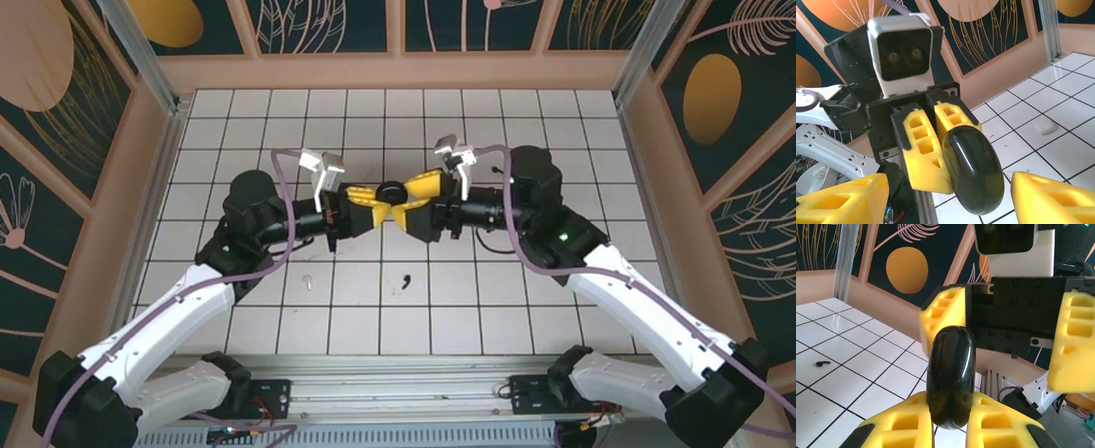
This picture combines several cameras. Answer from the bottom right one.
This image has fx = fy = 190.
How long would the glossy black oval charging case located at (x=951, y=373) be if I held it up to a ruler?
approximately 4.5 cm
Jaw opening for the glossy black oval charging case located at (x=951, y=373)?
approximately 1.9 cm
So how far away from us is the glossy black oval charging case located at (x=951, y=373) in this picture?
approximately 7.0 cm
